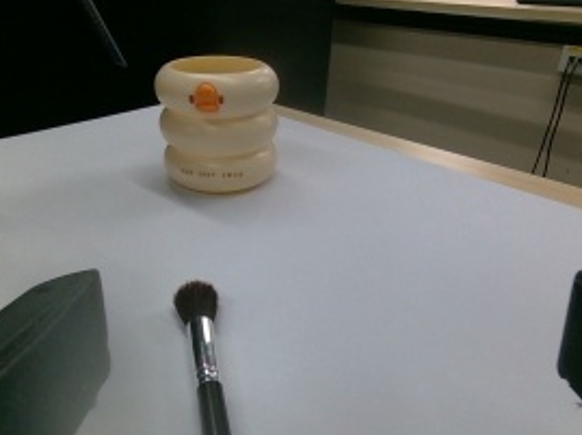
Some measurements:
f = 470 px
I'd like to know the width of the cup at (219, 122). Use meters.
0.095 m
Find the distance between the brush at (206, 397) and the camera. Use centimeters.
20.6 cm
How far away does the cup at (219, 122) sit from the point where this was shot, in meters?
0.368 m
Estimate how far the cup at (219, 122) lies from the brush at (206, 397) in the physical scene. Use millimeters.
234 mm
